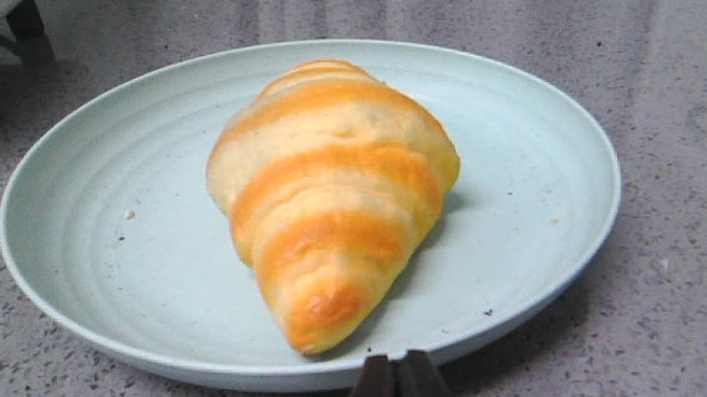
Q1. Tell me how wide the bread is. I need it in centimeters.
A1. Probably around 7.6 centimeters.

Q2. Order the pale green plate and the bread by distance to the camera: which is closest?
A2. Closer: the bread

